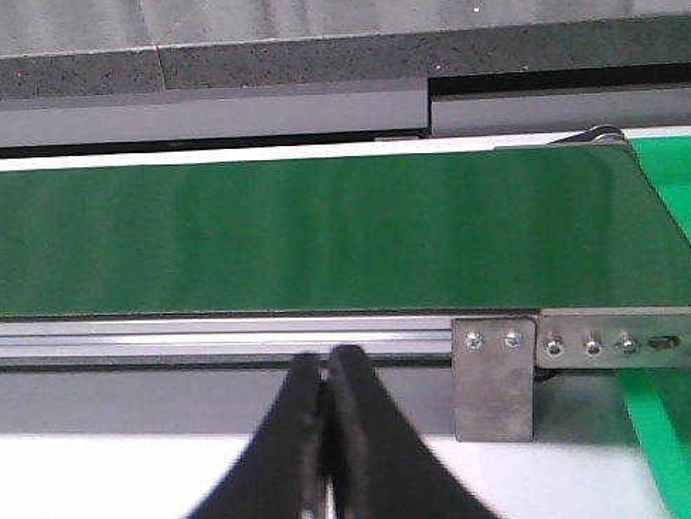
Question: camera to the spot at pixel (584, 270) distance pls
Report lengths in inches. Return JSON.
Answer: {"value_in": 12.1}

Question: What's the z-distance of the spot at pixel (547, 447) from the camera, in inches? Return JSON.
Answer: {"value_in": 12.6}

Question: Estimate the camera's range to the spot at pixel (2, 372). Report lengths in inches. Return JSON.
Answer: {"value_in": 15.2}

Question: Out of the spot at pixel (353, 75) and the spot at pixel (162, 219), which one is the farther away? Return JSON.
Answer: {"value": "spot at pixel (353, 75)"}

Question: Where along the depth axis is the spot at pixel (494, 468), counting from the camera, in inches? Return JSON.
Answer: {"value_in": 12.3}

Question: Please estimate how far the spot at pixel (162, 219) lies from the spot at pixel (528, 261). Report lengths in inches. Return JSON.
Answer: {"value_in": 7.4}

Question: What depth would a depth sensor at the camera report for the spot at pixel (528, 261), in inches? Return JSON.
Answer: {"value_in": 12.4}

